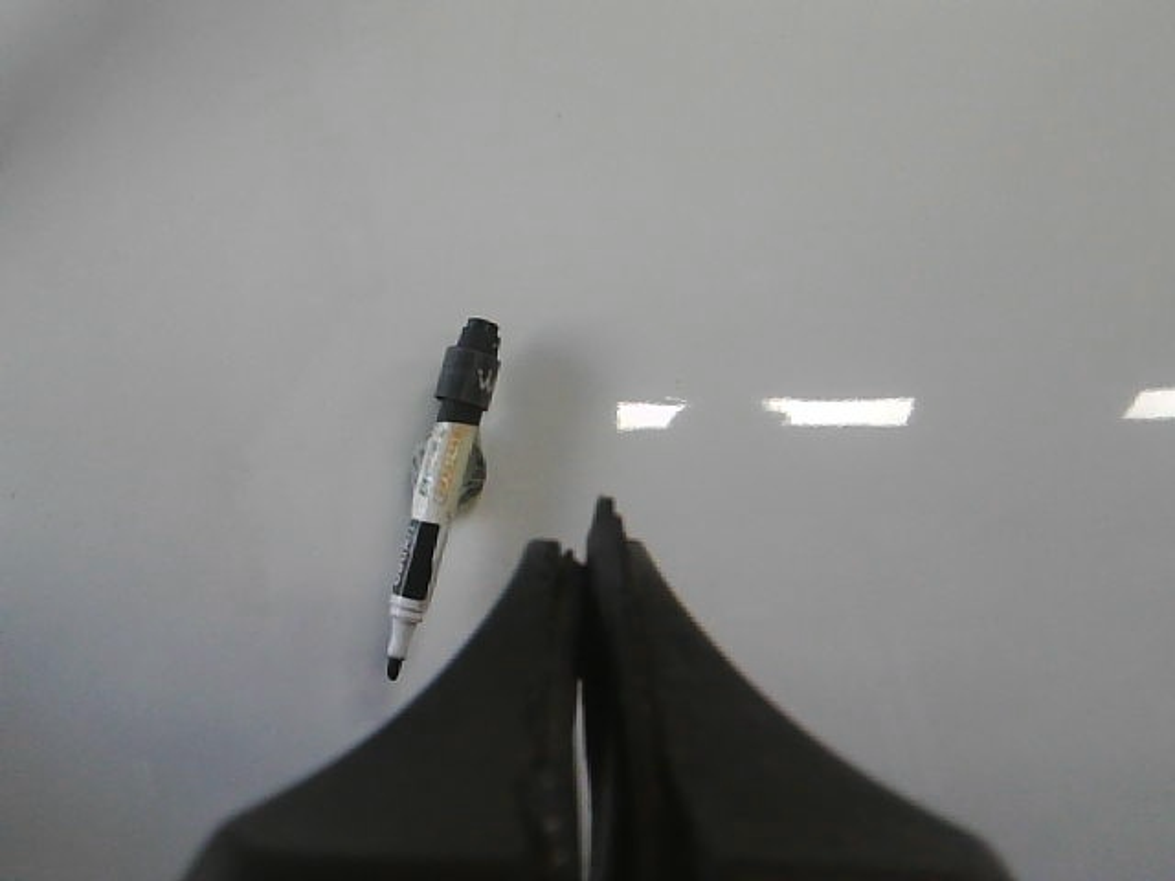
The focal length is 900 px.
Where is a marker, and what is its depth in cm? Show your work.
Pixel: (467, 380)
Endpoints: (388, 676), (483, 320)
Size in pixels = √((483 - 388)² + (676 - 320)²) = 368 px
Actual size ≈ 14.2 cm
Distance = focal length · actual size / size in pixels = 900 · 14.2 / 368 = 34.7 cm
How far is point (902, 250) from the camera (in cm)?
38.2
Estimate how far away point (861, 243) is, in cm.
38.2
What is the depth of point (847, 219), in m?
0.383
